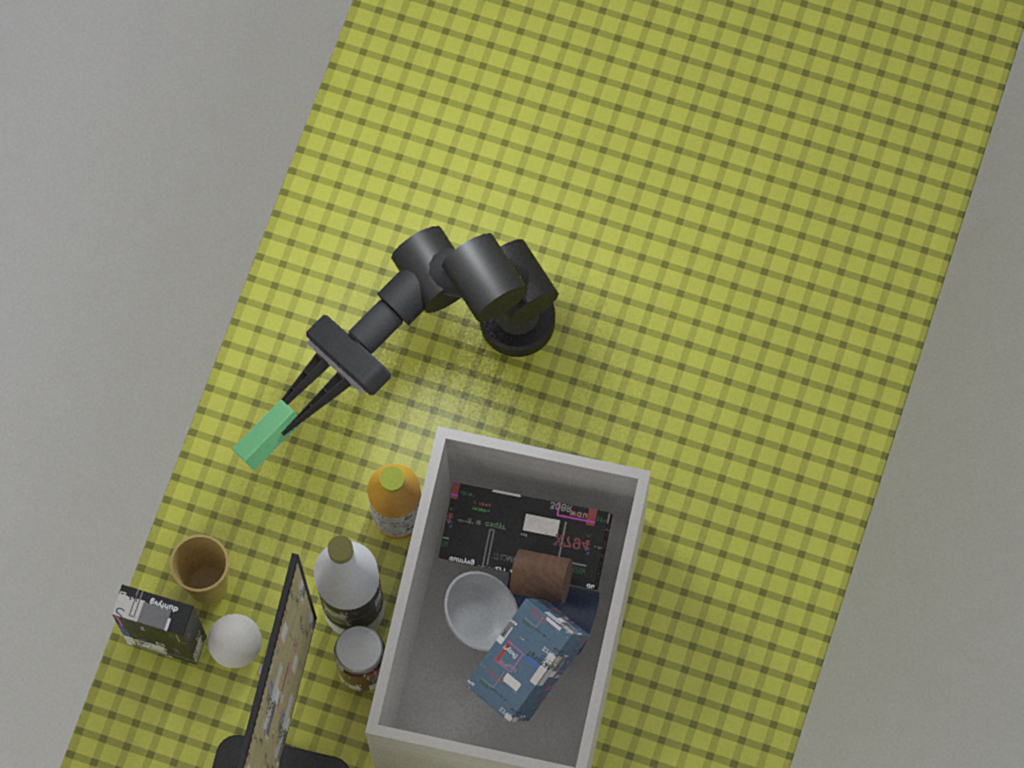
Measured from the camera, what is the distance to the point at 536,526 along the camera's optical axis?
3974mm

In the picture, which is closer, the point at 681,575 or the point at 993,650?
the point at 681,575

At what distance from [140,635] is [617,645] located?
58.7 cm

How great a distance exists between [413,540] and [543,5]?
82.8 centimetres

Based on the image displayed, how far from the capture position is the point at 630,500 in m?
4.01

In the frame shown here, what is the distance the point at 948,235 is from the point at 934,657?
2.790 feet

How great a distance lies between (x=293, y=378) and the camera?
418.4cm

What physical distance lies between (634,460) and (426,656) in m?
0.36

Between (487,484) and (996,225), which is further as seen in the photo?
(996,225)

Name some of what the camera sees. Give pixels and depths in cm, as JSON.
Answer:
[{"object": "bottle", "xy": [349, 585], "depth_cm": 388.2}, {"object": "block", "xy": [265, 436], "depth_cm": 399.9}]

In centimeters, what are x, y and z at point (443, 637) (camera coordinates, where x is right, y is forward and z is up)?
(-8.5, 408.1, -31.4)

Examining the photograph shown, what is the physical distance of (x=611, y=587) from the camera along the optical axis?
13.443 ft

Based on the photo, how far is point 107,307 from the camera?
16.438 ft

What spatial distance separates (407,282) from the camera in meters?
4.01

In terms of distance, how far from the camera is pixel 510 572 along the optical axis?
4.00m

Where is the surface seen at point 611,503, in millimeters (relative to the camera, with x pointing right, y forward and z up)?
(122, 4047, -147)

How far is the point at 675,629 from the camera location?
408.4 centimetres
